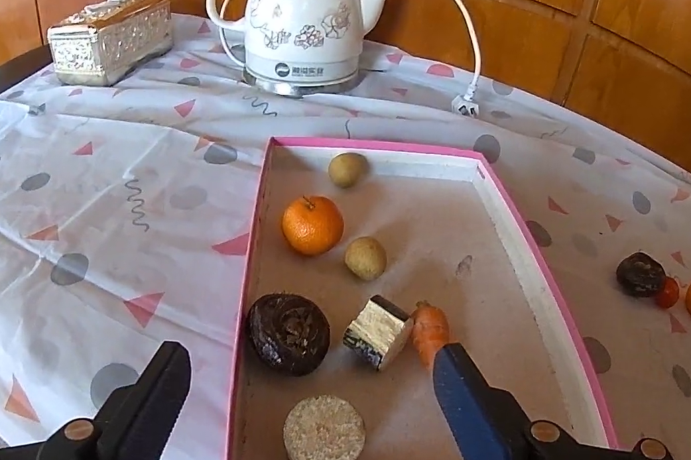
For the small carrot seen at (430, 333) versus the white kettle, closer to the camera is the small carrot.
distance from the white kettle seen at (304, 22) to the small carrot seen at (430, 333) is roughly 36.3 cm
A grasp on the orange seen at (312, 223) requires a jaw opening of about 3.8 cm.
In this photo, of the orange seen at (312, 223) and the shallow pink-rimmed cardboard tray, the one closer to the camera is the orange.
